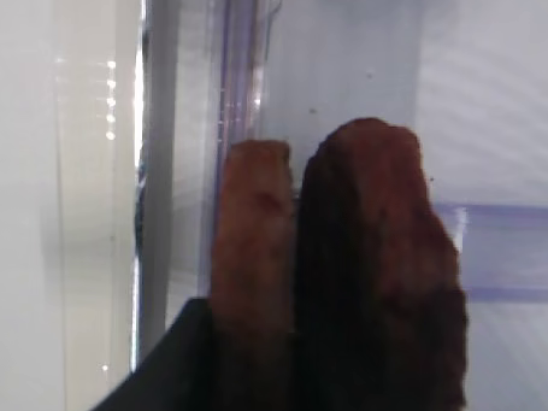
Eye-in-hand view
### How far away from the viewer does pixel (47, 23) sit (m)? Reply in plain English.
In this image, the depth of pixel (47, 23) is roughly 0.166 m.

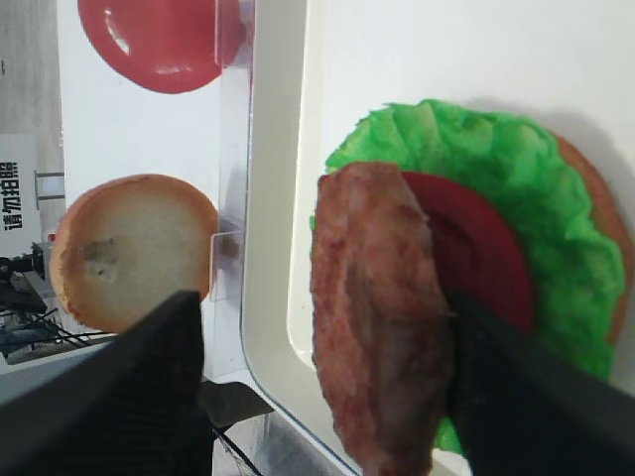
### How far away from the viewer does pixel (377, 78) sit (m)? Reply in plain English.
In this image, the depth of pixel (377, 78) is roughly 0.205 m.

